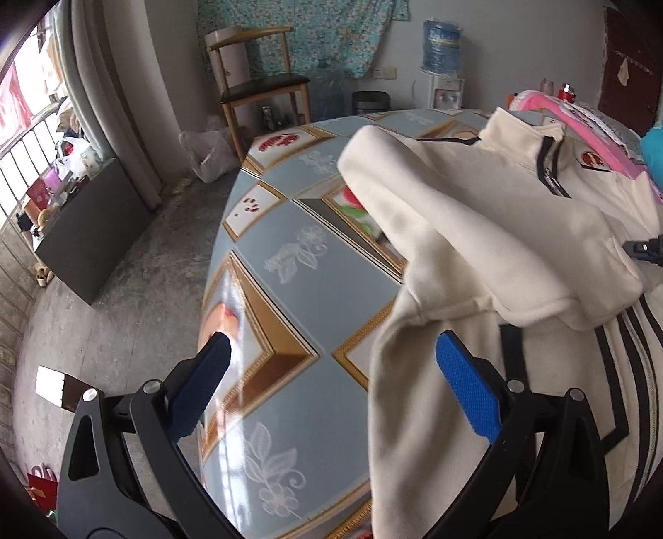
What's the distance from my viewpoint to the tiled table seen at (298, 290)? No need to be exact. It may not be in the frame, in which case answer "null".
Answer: 176 millimeters
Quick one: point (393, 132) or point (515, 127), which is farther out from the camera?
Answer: Point (393, 132)
